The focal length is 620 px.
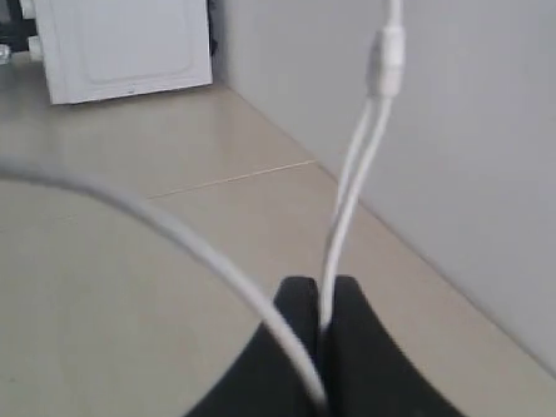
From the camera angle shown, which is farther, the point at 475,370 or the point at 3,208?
the point at 3,208

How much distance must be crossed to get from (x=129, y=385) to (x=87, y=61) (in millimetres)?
744

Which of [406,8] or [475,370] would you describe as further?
[406,8]

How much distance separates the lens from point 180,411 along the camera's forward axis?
54.3 cm

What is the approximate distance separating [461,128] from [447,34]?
0.094m

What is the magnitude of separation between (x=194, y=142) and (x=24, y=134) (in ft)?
0.966

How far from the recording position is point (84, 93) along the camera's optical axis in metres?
1.165

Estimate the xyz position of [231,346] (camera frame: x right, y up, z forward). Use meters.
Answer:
(-0.044, -0.129, 0.605)

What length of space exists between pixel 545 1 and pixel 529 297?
269mm

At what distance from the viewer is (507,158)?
55.5 centimetres

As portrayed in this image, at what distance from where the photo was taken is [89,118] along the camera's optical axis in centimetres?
112.1

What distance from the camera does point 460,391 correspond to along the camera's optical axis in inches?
21.53

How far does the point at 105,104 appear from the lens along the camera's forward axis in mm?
1181

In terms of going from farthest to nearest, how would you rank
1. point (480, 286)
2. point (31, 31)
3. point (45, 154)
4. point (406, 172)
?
1. point (31, 31)
2. point (45, 154)
3. point (406, 172)
4. point (480, 286)

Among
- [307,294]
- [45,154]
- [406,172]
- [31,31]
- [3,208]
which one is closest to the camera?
[307,294]

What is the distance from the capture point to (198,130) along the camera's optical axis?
1.059 m

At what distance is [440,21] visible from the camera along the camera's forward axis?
59.8cm

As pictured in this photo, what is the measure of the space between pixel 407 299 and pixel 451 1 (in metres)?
0.306

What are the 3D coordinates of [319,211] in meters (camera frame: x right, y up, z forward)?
(0.055, -0.003, 0.812)

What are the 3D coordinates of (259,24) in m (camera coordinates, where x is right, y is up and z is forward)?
(-0.032, 0.314, 1.034)

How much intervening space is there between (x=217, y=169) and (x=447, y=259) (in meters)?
0.387

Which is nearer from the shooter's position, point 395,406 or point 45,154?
point 395,406

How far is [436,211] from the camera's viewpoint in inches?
26.77
